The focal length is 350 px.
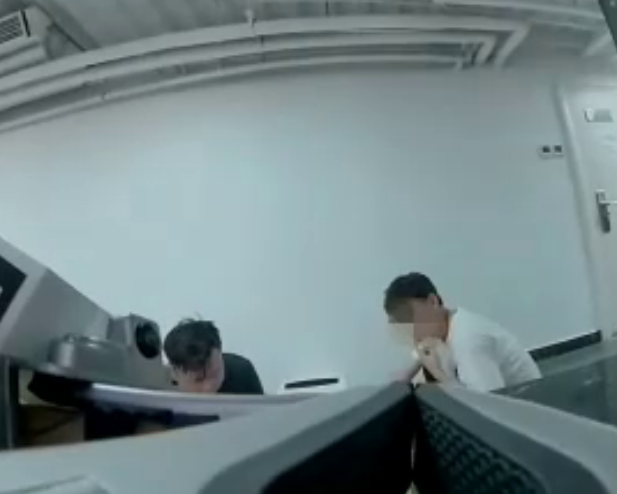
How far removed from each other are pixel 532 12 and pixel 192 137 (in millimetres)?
2399

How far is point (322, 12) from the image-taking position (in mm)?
2049

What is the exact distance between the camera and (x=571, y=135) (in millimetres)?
1968

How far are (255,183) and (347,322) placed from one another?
103.3 centimetres

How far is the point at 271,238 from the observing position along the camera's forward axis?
221.6 cm

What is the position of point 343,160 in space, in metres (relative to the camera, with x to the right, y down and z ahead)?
(0.206, -0.550, 2.192)

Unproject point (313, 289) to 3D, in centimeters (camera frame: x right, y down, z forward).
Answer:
(2.4, 25.6, 214.3)

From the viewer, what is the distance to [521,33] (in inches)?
67.02

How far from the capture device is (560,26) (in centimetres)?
177.6

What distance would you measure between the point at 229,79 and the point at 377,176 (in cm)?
125.0

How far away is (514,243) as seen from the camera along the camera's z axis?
1.976 metres

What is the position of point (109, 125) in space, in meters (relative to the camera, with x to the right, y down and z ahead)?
(-1.495, -0.836, 2.487)

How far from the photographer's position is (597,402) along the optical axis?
1.185ft

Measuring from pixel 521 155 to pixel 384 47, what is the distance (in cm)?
120.8

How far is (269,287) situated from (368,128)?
1188 millimetres

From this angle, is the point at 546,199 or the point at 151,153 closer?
the point at 546,199

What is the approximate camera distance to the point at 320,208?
2.186m

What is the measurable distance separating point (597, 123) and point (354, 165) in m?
1.932

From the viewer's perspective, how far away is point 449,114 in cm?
211.8

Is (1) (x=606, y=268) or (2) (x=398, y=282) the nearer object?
(2) (x=398, y=282)

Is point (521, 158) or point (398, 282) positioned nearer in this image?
point (398, 282)
